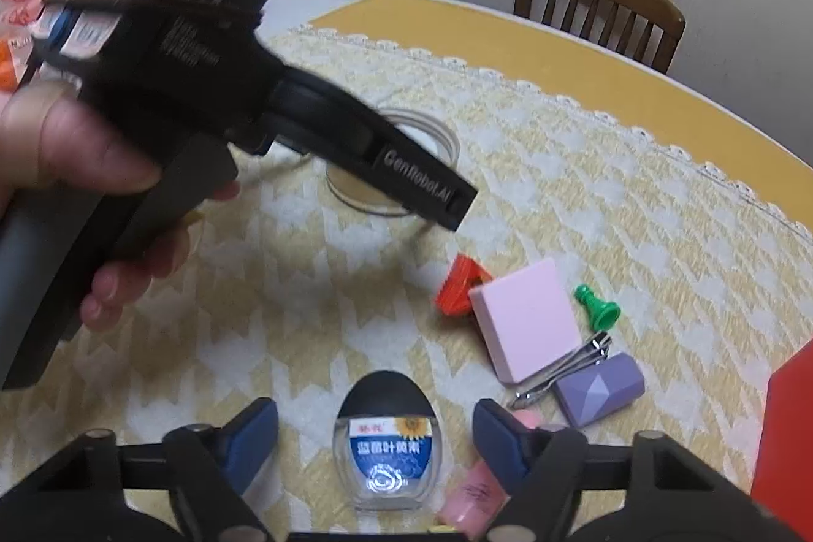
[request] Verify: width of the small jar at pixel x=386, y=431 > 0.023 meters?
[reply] yes
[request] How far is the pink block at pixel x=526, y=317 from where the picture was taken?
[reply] ~0.181 meters
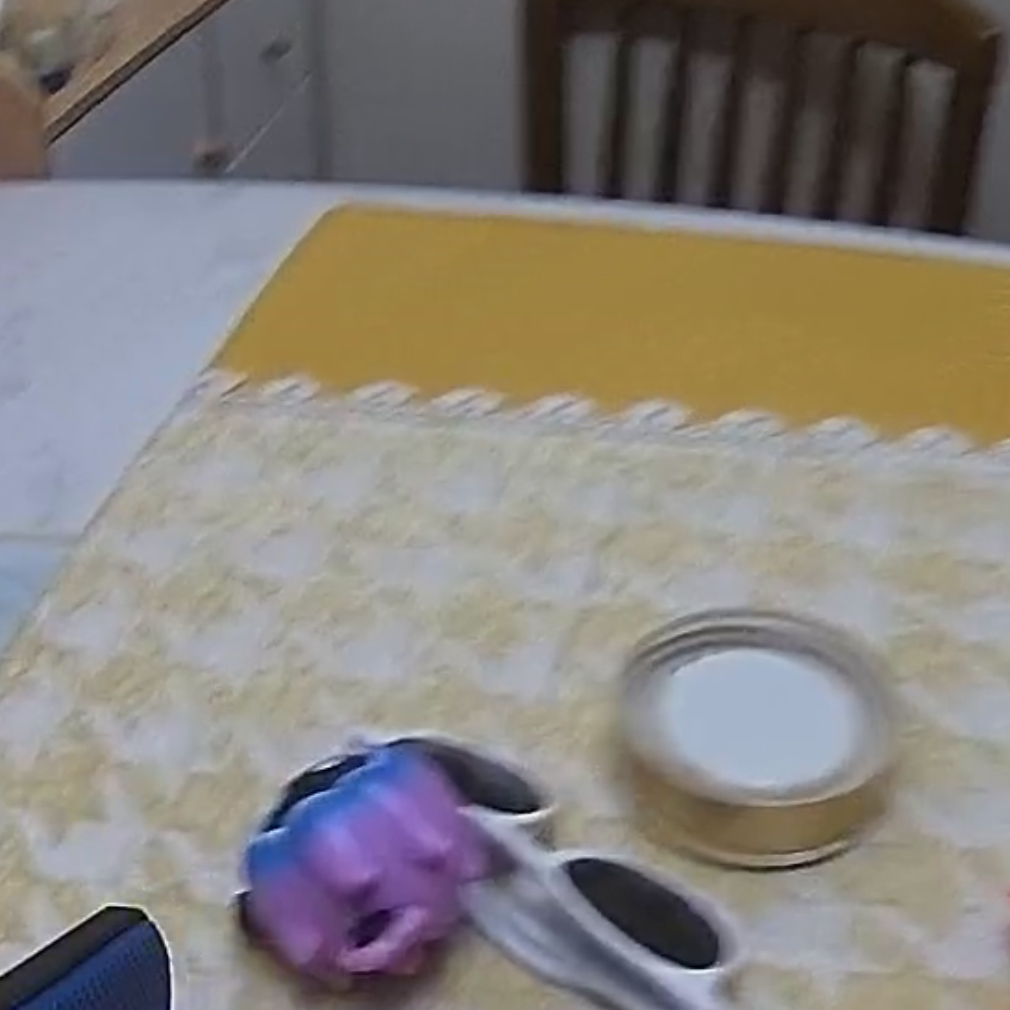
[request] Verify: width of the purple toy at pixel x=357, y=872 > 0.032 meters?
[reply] yes
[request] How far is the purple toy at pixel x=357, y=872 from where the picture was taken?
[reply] ~0.285 meters
